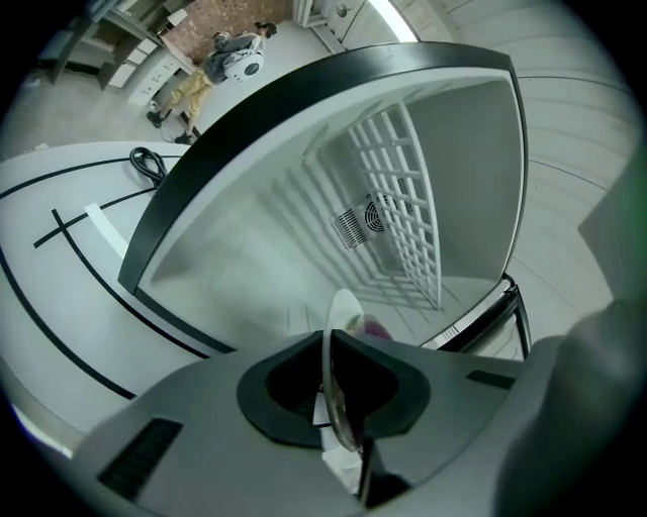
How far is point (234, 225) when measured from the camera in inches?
9.42

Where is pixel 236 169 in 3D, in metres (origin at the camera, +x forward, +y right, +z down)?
(0.064, -0.046, -0.045)

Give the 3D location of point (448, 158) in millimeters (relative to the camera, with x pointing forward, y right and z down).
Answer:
(190, 203, -168)

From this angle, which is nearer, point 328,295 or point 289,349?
point 289,349

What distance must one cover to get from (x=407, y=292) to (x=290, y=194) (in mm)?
341

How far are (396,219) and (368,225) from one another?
8.4 centimetres

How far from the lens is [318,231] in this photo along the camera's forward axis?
0.318 metres

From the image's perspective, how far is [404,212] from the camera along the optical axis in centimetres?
20.3

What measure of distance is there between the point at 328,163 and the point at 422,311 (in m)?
0.358

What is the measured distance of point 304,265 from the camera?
35.2 centimetres

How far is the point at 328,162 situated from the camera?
24.6cm

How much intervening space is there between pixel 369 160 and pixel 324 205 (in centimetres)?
12.2

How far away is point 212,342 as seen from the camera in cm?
12.3

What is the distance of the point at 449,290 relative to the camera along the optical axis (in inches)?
11.30

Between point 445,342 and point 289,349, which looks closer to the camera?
point 289,349

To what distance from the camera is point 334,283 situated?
1.319 feet

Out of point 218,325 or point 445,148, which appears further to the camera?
point 445,148

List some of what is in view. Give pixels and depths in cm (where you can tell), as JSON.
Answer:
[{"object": "white plate", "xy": [341, 312]}, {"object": "eggplant", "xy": [376, 326]}, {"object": "round vent", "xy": [376, 215], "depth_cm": 30.8}]
